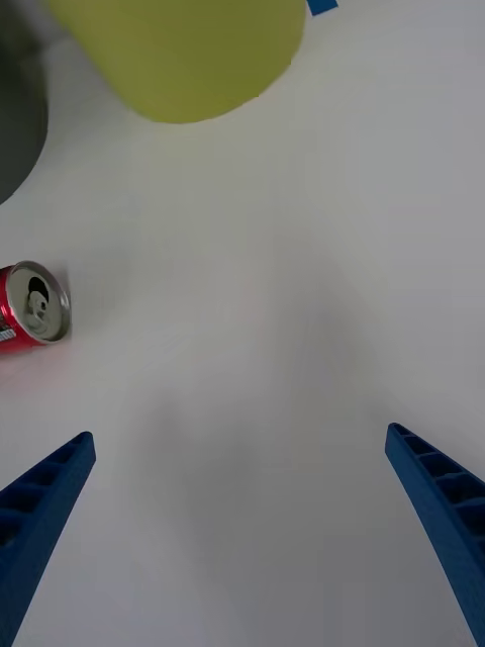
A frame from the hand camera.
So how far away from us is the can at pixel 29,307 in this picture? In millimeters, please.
Approx. 233 millimeters
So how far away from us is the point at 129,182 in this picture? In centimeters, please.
Approx. 28.7 centimeters
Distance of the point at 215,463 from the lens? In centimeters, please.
Approx. 20.8 centimeters
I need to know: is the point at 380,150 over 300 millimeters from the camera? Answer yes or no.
No
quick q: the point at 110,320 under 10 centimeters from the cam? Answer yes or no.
No
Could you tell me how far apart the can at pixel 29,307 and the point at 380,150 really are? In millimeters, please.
Approx. 230 millimeters
